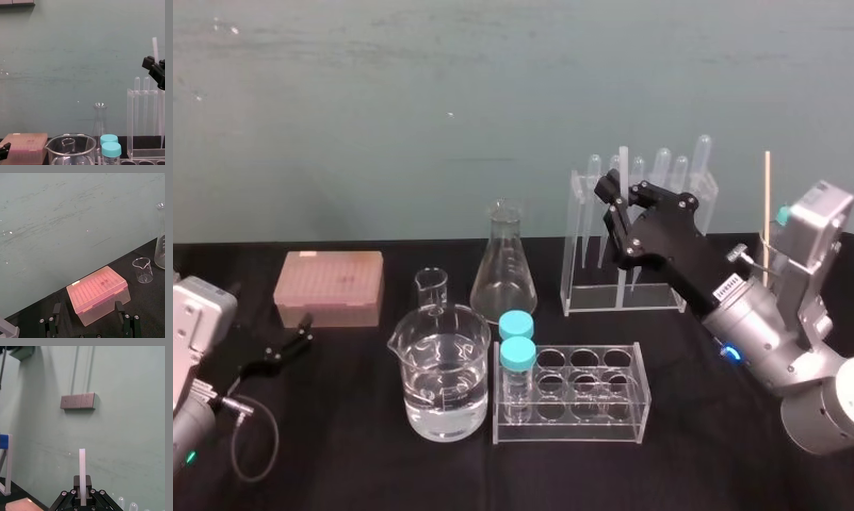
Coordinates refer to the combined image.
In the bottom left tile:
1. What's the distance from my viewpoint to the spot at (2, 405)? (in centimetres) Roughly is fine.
163 cm.
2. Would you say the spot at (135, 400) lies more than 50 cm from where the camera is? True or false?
True.
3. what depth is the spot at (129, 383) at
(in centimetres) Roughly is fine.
71 cm.
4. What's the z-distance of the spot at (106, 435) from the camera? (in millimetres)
743 mm.
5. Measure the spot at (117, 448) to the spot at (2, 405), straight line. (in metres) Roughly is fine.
1.54 m.
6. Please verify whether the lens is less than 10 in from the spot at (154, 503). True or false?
False.
